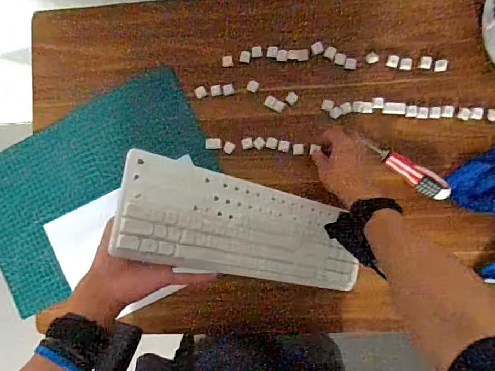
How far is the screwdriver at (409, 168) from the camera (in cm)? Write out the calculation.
Opposite edges: (361, 139), (450, 188)
Physical size across the line of sight ≈ 17.1 cm
Size in pixels = √((450 − 361)² + (188 − 139)²) = 102 px
Focal length ≈ 410 px
Depth = focal length × physical size / size in pixels = 410 × 17.1 / 102 = 68.7 cm
